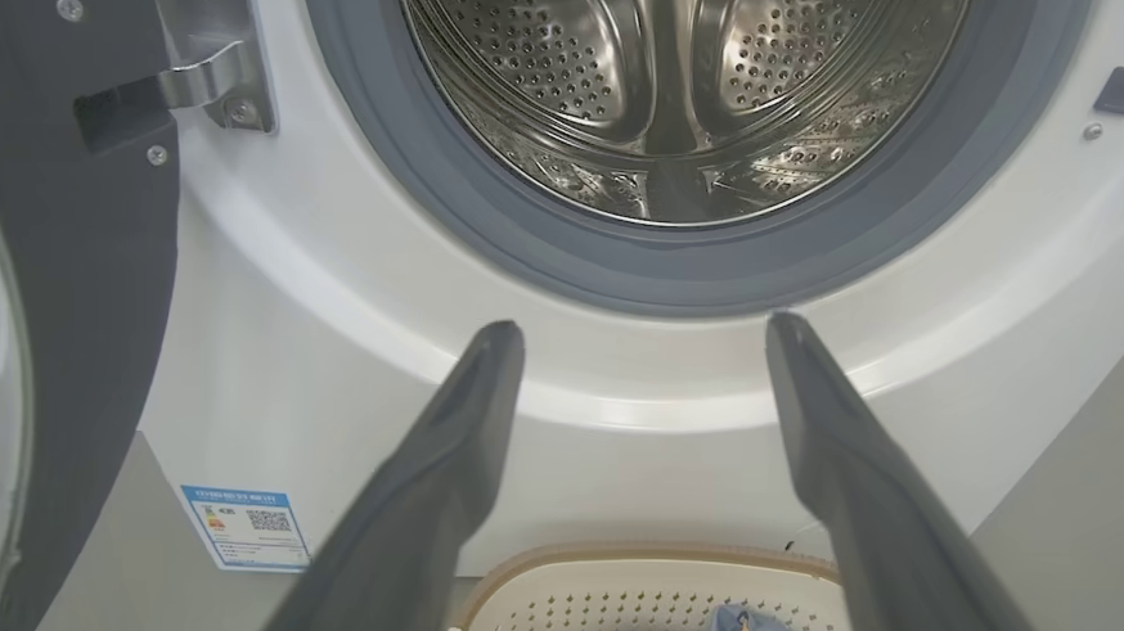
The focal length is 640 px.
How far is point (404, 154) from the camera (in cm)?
29.6
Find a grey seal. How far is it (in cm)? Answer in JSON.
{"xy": [662, 274], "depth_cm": 36.1}
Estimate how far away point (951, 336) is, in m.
0.380
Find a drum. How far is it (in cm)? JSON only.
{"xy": [675, 4], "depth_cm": 59.6}
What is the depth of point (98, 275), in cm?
21.6
